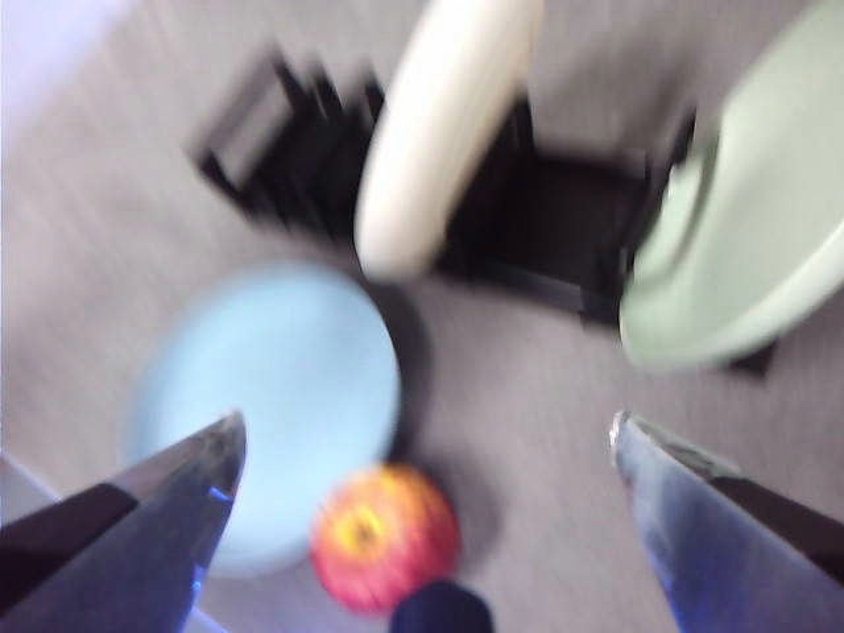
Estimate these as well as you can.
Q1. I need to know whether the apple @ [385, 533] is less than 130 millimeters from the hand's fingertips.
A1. nope

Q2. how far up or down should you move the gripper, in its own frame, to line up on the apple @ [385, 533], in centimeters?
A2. The TCP, moving up or down in the end effector's frame to center on the apple @ [385, 533], needs to go 12.2 centimeters down.

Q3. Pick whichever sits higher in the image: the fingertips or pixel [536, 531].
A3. In the image, the fingertips appear higher than pixel [536, 531].

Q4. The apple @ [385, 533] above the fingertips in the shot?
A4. Nope.

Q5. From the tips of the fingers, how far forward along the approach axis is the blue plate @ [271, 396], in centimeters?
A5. That'd be 24.6 centimeters.

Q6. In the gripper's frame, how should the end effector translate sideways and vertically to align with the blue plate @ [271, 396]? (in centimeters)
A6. It's 11.0 centimeters left and 12.8 centimeters down in the gripper's frame.

